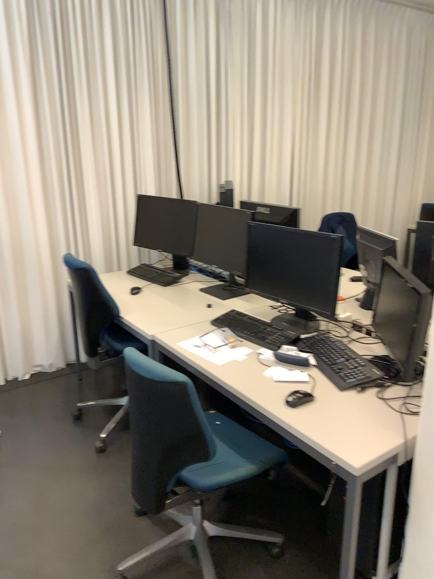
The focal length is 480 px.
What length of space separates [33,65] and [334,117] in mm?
2745

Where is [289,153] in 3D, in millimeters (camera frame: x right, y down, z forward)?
(659, -1163, 4324)

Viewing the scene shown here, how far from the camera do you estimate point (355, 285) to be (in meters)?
2.81

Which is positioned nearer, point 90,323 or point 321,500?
point 321,500

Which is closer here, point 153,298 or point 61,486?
point 61,486

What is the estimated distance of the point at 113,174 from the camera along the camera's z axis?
3.46 metres

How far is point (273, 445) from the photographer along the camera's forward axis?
2.05m

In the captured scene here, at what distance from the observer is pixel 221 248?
278cm

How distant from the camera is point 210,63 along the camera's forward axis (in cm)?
369

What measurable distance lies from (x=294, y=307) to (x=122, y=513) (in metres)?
1.25

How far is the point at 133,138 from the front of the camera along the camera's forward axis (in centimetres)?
348

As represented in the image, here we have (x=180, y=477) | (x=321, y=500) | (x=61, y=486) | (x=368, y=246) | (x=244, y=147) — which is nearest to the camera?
(x=180, y=477)

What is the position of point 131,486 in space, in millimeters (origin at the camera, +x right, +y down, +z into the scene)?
(-304, 726, 1718)

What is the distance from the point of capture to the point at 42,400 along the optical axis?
10.2ft

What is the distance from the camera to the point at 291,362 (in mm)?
1944

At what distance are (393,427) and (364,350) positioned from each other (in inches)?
22.1

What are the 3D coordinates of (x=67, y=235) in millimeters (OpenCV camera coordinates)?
(-1048, -339, 3398)

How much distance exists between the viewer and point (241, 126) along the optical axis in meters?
3.97

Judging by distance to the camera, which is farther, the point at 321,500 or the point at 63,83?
the point at 63,83

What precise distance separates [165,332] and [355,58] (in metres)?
3.59

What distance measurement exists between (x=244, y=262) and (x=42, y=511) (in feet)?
4.92

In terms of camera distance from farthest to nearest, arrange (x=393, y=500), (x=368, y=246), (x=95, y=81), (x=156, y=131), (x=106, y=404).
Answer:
(x=156, y=131)
(x=95, y=81)
(x=106, y=404)
(x=368, y=246)
(x=393, y=500)

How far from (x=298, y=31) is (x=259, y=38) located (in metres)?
0.43
